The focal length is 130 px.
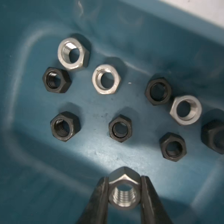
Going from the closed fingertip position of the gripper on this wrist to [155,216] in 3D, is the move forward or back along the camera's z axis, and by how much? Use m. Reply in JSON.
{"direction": "back", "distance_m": 0.036}

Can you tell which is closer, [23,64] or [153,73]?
[153,73]

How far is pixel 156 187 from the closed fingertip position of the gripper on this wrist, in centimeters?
5.5

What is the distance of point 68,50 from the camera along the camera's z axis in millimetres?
122

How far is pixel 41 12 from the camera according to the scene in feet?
0.37

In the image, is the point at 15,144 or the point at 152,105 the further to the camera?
the point at 15,144

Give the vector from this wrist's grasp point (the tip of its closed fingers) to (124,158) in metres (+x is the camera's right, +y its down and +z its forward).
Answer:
(0.003, -0.005, 0.035)

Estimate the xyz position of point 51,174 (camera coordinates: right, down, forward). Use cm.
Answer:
(-6.7, 6.5, 14.9)

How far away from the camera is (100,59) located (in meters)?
0.12

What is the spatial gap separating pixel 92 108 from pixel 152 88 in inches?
2.42

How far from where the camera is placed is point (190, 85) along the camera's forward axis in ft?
0.34

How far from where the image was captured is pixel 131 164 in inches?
5.08

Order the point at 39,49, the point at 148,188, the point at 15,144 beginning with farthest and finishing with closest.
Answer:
the point at 15,144 > the point at 39,49 > the point at 148,188

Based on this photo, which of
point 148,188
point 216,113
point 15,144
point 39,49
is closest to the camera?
point 148,188

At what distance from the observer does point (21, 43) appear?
0.425 feet

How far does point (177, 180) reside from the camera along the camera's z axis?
0.12 m

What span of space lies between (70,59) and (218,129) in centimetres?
14.3

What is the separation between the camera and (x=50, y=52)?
0.422ft

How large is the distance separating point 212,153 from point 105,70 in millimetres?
124

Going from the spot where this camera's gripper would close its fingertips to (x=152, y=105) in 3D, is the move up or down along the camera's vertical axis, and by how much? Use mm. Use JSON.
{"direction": "up", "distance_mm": 56}

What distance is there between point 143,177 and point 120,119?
47 mm

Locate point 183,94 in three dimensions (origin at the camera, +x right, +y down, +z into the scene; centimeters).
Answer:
(6.3, -1.4, 10.3)

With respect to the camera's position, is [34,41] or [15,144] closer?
[34,41]

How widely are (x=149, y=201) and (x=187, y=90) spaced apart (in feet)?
0.29

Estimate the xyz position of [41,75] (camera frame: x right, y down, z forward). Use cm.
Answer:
(-7.0, -3.4, 13.5)

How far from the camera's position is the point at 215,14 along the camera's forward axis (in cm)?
9.5

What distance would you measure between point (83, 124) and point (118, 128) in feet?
0.12
